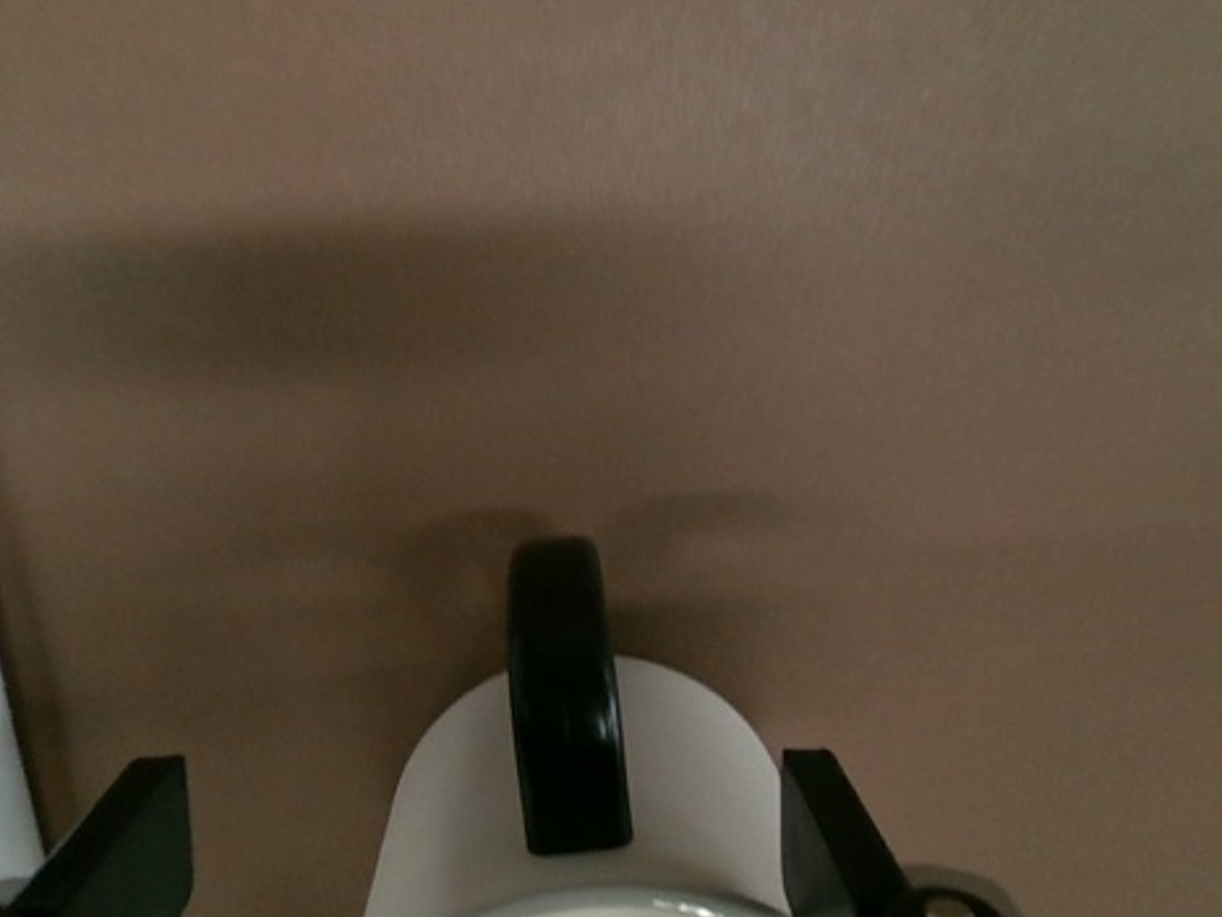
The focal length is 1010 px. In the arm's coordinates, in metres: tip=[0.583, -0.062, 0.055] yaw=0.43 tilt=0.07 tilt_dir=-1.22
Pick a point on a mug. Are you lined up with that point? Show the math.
Mug: pixel (573, 873)
Spot straight below the gripper: (502, 622)
Gap right in the picture ≈ 0.014 m
Gap up in the picture ≈ -0.010 m
Picture right, in the arm's axes = (cos(yaw), sin(yaw)) = (cos(0.43), sin(0.43)) = (0.909, 0.417)
Picture up, in the arm's axes = (-sin(yaw), cos(yaw)) = (-0.417, 0.909)
Move = gap right × picture right + gap up × picture up = 0.014 × (0.909, 0.417) + (-0.010) × (-0.417, 0.909) = (0.017, -0.003) m
New position = tip + move = (0.583, -0.062) + (0.017, -0.003) = (0.600, -0.065) m
Length of the move = √(0.017² + (-0.003)²) = 0.017 m
Lined up (within 0.02 m)? 0.017 < 0.02, so yes
